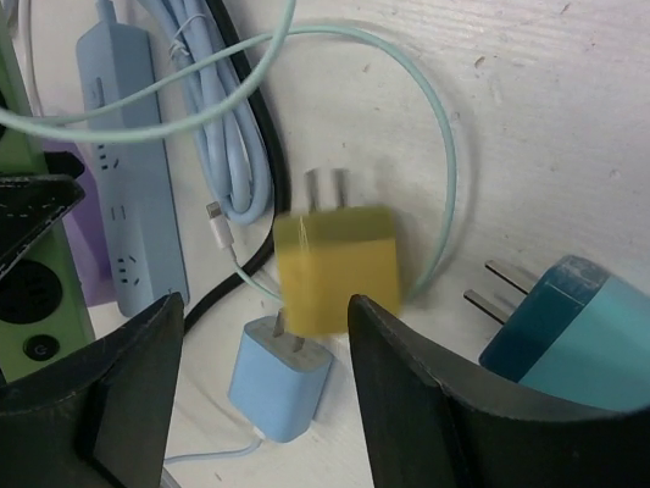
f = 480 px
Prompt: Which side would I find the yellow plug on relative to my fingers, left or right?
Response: right

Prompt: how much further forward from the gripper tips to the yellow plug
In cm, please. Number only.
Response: 2.4

